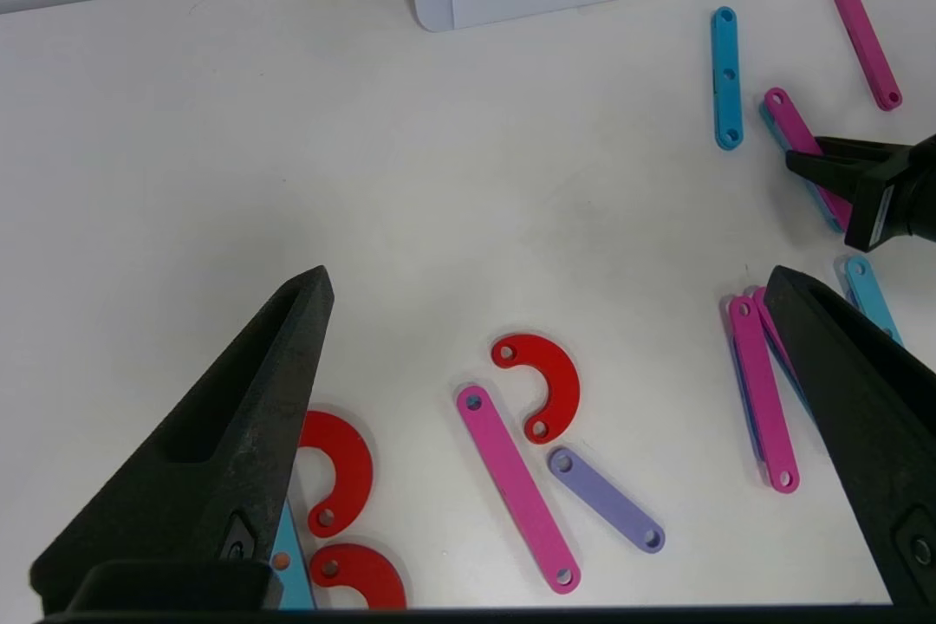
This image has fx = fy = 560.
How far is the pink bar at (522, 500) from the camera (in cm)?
32.2
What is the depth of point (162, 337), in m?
0.32
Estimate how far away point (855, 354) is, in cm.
9.5
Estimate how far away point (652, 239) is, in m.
0.39
